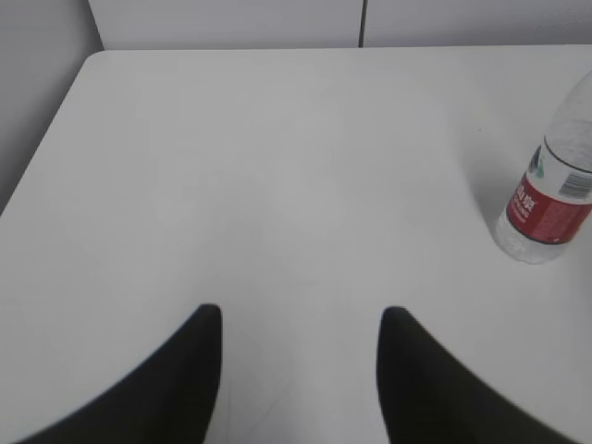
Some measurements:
Question: Could you estimate how far point (x=1, y=299) is from the camera? Use a full sentence.
Answer: From where the picture was taken, point (x=1, y=299) is about 404 mm away.

Question: The bottle at pixel (x=550, y=199) is how far from the camera? Use a full sentence.
Answer: The bottle at pixel (x=550, y=199) sits 365 mm from the camera.

Question: I need to know which is nearer the camera, point (x=485, y=102) or point (x=419, y=349). Use a full sentence.
Answer: In the comparison between point (x=485, y=102) and point (x=419, y=349), the closer to the camera is point (x=419, y=349).

Question: Where along the depth axis is point (x=541, y=320), counting from the camera? Use a full sentence.
Answer: The distance between the camera and point (x=541, y=320) comes out to 385 mm.

Question: Between point (x=78, y=240) and point (x=367, y=379), which is at greater depth? Use a full sentence.
Answer: Of point (x=78, y=240) and point (x=367, y=379), the camera is farther from point (x=78, y=240).

